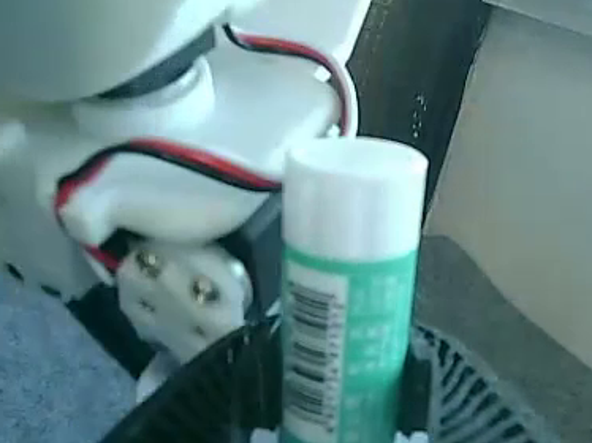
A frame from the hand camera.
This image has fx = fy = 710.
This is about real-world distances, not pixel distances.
> Estimate the distance that separates the point at [546, 266] and the point at [523, 339]. Tell me briefly.
About 7.0 centimeters apart.
> How big is the depth gap between the point at [523, 339] and the point at [233, 196]? Tell me briefly.
Depth difference is 41.1 centimeters.
> So how far is the point at [125, 214] from the point at [444, 283]? Tell me briefly.
I'd say 50.2 centimeters.
> For this image, determine the depth of the point at [540, 30]. Tell me briefly.
Maybe 58.9 centimeters.
> how far between the point at [233, 196] and the point at [540, 30]
Tell me briefly.
Straight line: 51.9 centimeters.
> How far into the scene is the point at [125, 214], counting from the camera? Tell me briefly.
The depth is 14.9 centimeters.
> the point at [30, 306] or the point at [444, 283] nearer to camera
Tell me briefly.
It looks like the point at [30, 306] is nearer.
> Quick sanity check: the point at [546, 266] more than 35 centimeters out from the camera? Reply YES or NO.
YES.
